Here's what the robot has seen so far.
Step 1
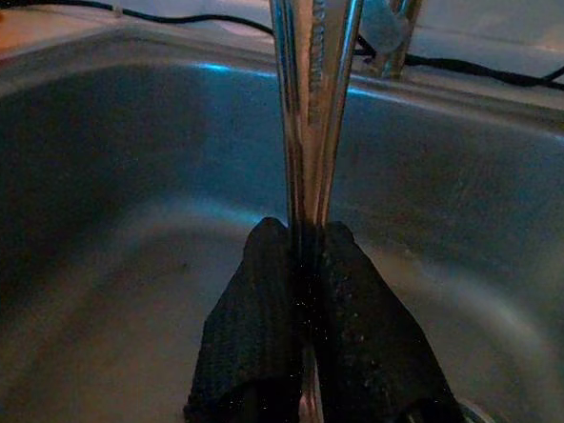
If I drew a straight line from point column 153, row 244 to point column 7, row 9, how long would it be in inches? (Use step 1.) 11.1
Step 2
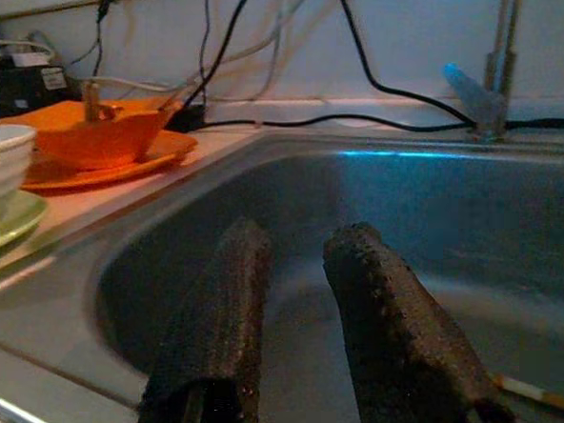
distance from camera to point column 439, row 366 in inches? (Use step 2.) 2.3
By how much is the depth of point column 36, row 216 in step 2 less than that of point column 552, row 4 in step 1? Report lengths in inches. 2.6
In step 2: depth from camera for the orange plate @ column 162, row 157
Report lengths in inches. 15.1
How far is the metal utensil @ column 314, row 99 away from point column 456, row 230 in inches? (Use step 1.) 11.8
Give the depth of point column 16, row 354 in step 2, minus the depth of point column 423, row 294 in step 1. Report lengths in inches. -7.6
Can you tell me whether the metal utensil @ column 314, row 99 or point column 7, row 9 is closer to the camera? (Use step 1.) metal utensil @ column 314, row 99
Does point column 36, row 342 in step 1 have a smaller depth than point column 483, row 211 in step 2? yes
